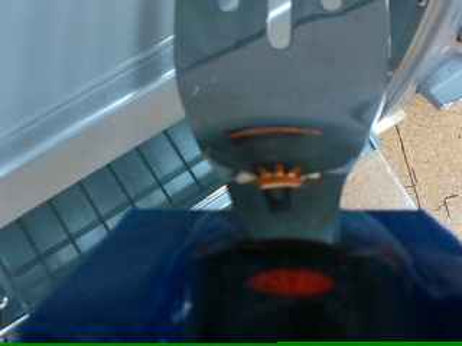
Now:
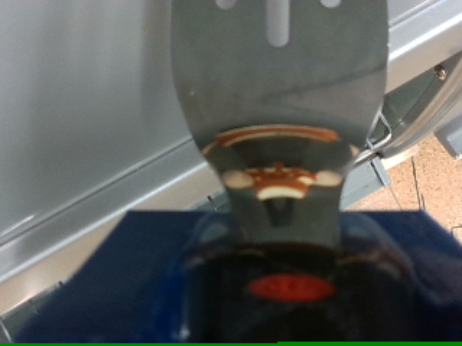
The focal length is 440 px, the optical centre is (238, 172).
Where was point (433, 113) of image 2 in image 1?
[417, 50]
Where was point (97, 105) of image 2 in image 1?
out of view
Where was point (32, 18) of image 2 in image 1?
out of view
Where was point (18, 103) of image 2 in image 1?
out of view
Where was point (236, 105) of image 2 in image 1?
moved
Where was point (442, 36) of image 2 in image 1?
out of view
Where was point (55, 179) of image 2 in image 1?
[81, 54]
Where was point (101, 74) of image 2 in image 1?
out of view
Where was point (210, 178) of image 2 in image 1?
hidden
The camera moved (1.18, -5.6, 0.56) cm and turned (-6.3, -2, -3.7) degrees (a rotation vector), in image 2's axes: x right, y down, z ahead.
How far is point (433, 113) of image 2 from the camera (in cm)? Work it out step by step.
In image 1: (417, 50)
Lens distortion: small
Corrected for the turn = (417, 50) rotated by (6.3, 2, 3.7) degrees = (452, 7)
Parallax in y = 7 - 113 = -106 px
Pixels from centre = 7 - 172 = -165 px
Depth = (focal length * move down - pixels from centre * move ahead) / parallax = (440 * (-5.6) - (-165) * 0.56) / (-106) = (-2464 - (-92.4)) / (-106) = -2371.6 / (-106) = 22.4 cm
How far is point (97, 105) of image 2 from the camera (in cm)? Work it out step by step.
In image 1: out of view, so can't triangulate
Depth ~ 12.8 cm
